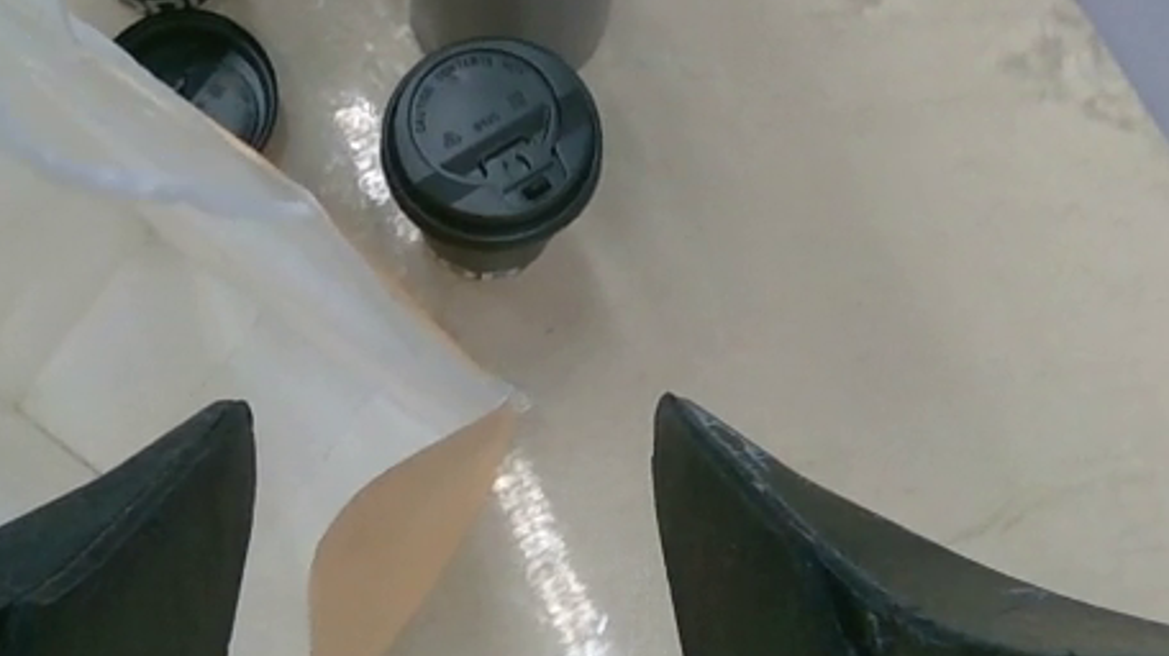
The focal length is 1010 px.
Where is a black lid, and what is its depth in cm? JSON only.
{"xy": [203, 57], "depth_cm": 51.9}
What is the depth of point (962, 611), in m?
0.070
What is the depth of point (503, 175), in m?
0.395
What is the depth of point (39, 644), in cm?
7.3
